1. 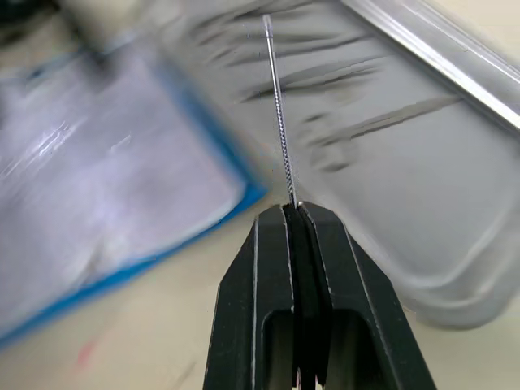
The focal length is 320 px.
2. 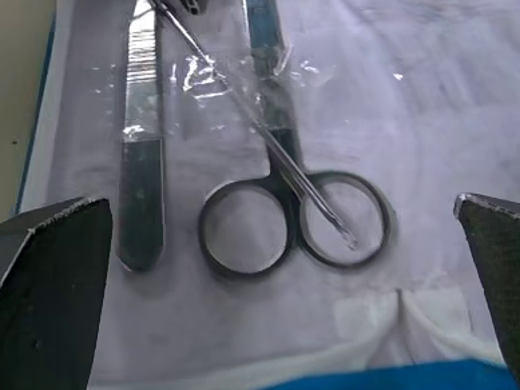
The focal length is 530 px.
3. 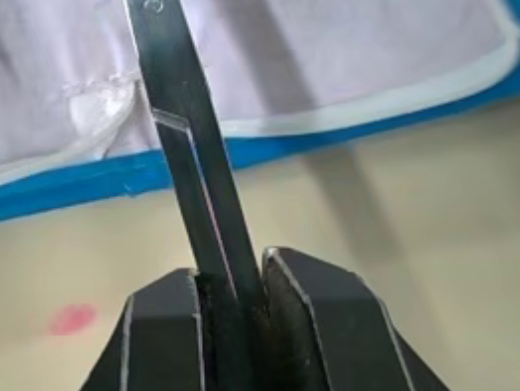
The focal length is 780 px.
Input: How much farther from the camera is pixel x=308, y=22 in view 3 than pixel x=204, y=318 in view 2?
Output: 0.064 metres
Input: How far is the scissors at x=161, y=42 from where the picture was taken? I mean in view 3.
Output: 0.117 metres
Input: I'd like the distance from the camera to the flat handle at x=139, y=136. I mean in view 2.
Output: 0.134 metres
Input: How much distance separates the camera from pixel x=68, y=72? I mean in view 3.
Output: 0.161 metres
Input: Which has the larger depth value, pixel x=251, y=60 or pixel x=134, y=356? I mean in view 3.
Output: pixel x=251, y=60
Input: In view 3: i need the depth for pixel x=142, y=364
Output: 0.070 metres
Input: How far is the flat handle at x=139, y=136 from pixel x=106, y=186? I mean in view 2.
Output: 0.016 metres
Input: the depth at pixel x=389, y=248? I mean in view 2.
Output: 0.118 metres
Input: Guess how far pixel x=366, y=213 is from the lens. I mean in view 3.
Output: 0.172 metres
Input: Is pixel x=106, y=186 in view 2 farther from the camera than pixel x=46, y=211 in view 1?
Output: no
